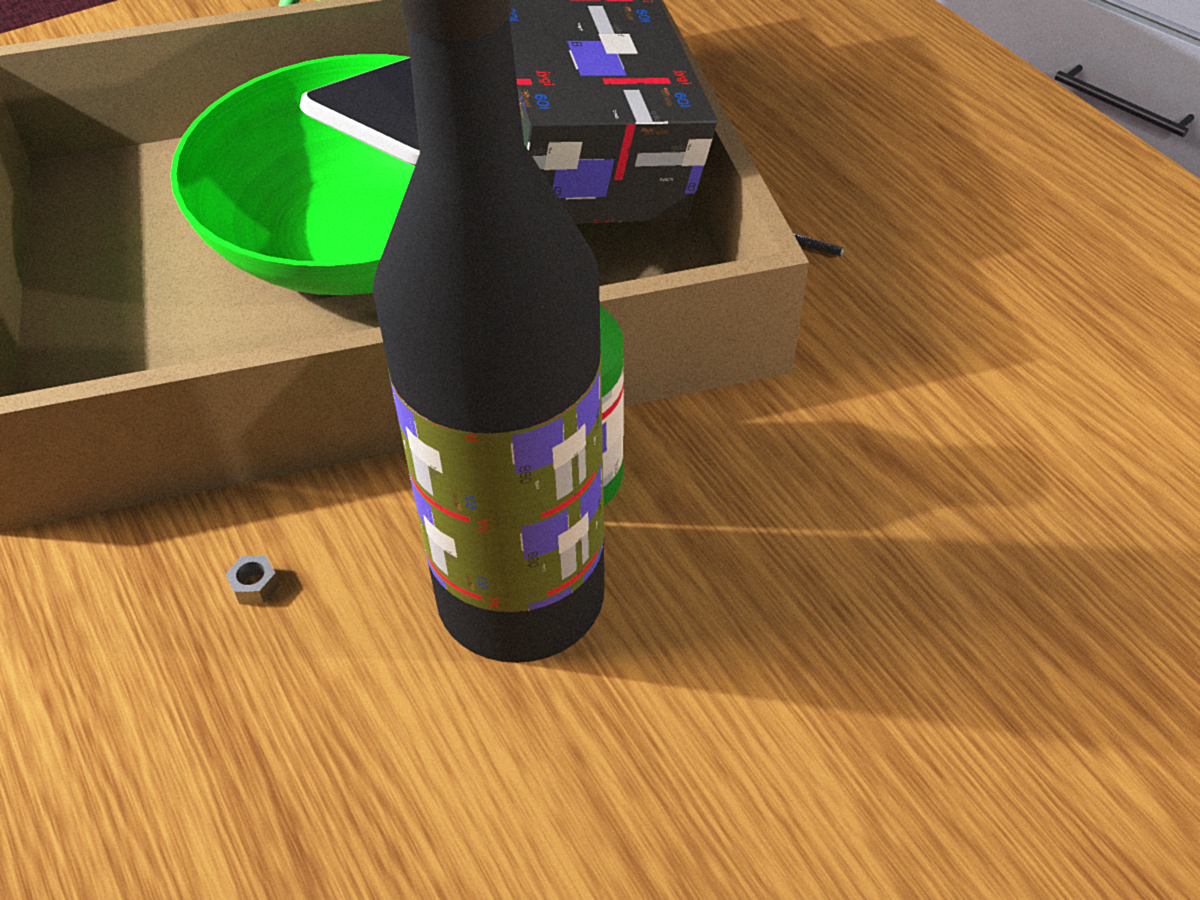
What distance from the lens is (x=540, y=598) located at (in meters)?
0.502

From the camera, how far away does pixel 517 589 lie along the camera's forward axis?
49.3 centimetres

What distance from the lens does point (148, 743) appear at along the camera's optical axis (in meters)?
0.513

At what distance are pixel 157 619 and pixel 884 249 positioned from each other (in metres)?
0.434

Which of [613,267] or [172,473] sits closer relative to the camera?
[172,473]

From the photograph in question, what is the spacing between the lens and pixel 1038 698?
0.522 meters

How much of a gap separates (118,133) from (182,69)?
6.0cm

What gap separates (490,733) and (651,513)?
0.437ft

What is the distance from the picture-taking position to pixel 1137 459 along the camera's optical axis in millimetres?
605

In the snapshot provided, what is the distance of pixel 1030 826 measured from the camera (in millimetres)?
486

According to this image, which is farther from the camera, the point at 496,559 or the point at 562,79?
the point at 562,79

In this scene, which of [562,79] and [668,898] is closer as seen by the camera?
[668,898]

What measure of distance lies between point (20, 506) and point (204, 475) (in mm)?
83

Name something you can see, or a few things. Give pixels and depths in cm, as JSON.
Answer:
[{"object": "nut", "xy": [248, 570], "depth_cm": 56.3}, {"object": "bottle", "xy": [493, 352], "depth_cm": 39.4}]

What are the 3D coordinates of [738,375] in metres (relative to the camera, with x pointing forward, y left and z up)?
(0.636, -0.071, 0.038)

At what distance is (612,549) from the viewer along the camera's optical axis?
574 mm

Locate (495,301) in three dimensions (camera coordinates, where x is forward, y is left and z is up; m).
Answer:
(0.386, 0.032, 0.046)

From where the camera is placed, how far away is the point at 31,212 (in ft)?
2.408
